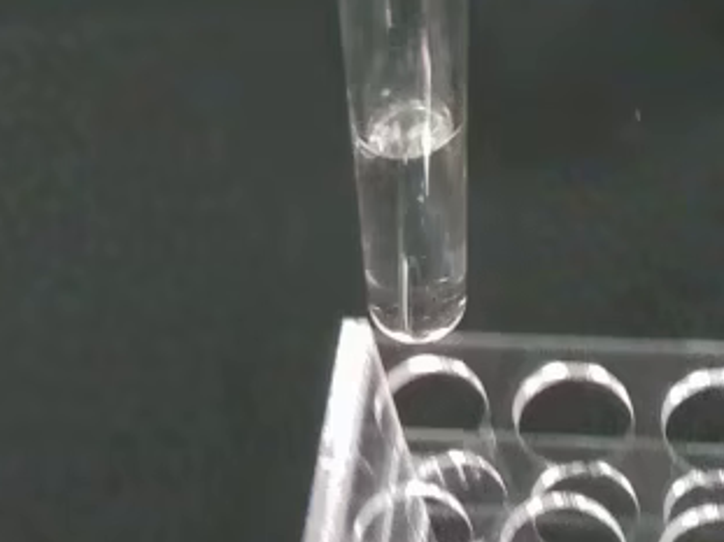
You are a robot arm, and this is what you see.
Work out whether pixel x=359, y=482 or pixel x=226, y=117 is the more distant one. Pixel x=226, y=117
What is the depth value of pixel x=473, y=254? [centimeters] 34.8 centimetres
Pixel x=185, y=191 is how far from the camera? [centimeters] 37.5 centimetres
Estimate depth: pixel x=708, y=161. [centimeters] 35.1 centimetres
What distance separates pixel x=161, y=119 from the camera? [centimeters] 39.3 centimetres
